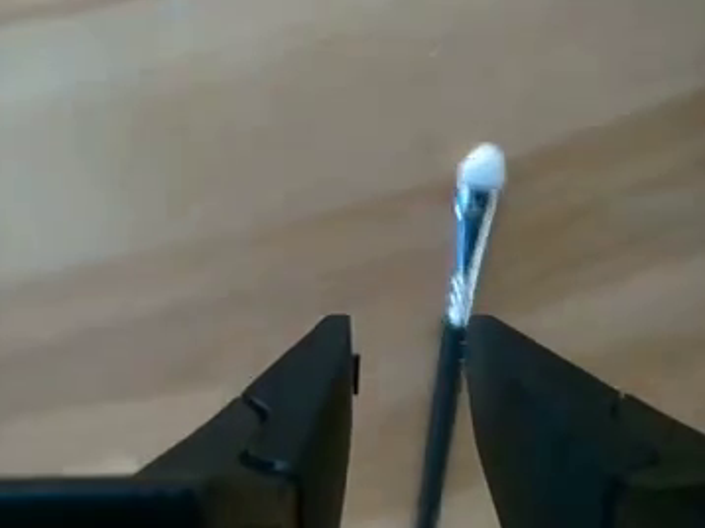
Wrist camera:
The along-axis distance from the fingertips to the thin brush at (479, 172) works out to 4cm.
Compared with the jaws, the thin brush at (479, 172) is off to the right.
